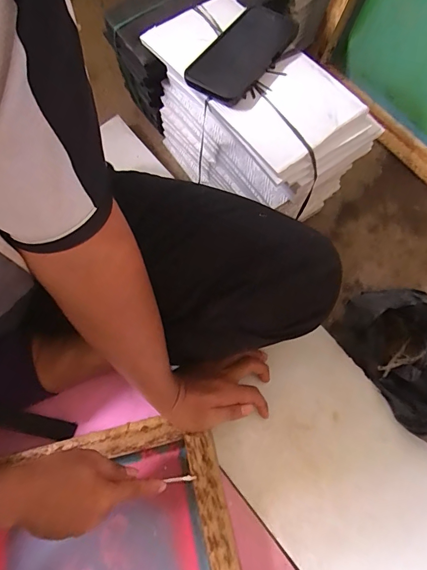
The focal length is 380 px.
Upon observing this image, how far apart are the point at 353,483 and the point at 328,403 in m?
0.10

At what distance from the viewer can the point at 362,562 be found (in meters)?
0.51

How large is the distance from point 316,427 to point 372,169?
0.44 m

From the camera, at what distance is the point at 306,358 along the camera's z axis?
0.56 meters

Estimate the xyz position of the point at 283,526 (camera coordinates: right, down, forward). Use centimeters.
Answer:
(9.1, 30.8, 51.8)

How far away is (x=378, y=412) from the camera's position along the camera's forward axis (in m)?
0.54

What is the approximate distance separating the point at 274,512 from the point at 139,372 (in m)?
0.27

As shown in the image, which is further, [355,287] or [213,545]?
[355,287]

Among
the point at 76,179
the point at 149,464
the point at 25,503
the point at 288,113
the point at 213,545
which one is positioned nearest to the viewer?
the point at 76,179

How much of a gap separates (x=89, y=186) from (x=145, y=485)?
36.3 centimetres

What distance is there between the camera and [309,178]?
45.4 cm

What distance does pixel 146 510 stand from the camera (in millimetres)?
515

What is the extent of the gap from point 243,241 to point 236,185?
0.579ft

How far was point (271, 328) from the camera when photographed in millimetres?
437

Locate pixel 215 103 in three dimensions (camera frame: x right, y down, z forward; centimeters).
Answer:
(0.3, -22.4, 44.1)

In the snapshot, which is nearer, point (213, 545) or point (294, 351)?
point (213, 545)

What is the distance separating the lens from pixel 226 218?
43.3cm

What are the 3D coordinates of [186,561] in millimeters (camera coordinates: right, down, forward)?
(-32, 337, 503)

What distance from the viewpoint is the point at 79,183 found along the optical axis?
0.884ft

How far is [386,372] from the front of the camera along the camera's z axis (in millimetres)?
545

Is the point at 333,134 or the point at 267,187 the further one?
the point at 267,187

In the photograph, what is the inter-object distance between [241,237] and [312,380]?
260 millimetres

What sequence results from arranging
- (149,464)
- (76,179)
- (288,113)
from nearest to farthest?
(76,179)
(288,113)
(149,464)
